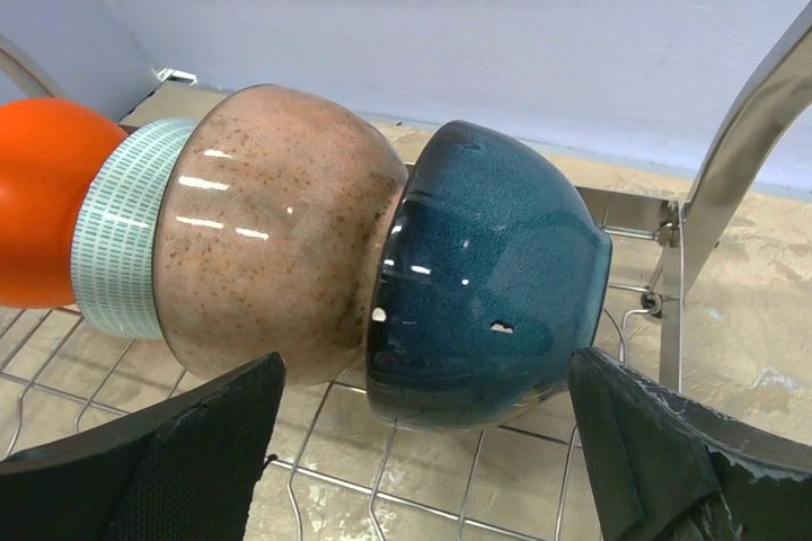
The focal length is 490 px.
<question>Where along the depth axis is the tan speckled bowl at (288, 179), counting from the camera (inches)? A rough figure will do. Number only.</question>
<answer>6</answer>
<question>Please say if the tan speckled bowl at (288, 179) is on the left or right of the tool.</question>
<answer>left</answer>
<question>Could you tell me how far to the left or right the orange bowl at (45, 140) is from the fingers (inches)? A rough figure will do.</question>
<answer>7 to the left</answer>
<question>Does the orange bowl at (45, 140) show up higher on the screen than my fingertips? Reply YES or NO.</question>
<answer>YES</answer>
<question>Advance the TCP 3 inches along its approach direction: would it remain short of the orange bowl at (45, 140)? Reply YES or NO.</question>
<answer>YES</answer>
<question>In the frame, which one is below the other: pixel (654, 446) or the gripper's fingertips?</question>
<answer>pixel (654, 446)</answer>
